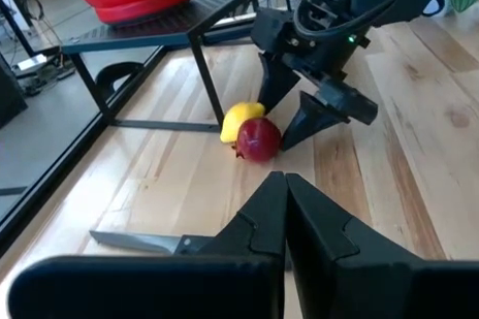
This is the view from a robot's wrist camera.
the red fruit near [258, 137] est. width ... 47 mm
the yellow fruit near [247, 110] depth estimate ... 401 mm
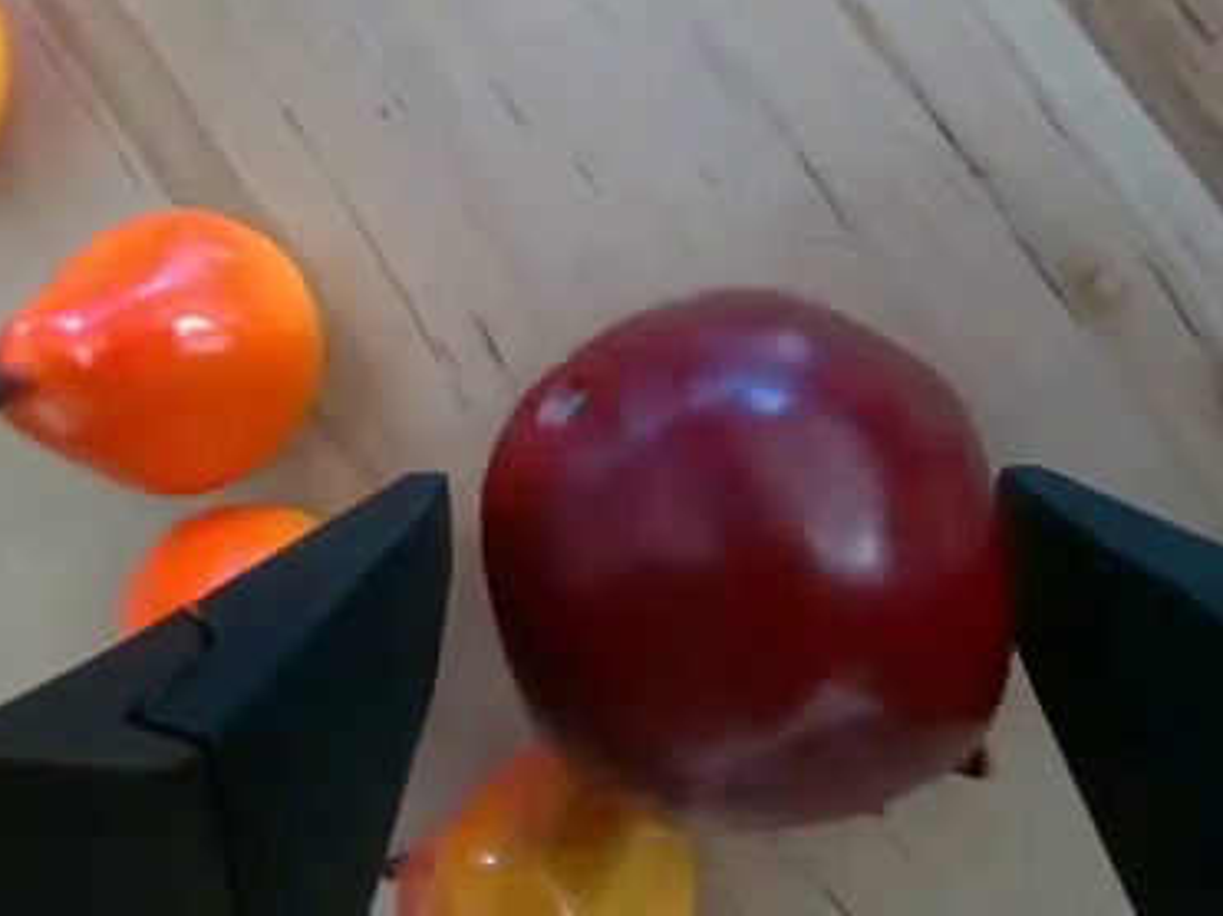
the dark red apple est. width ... 43 mm
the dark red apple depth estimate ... 82 mm
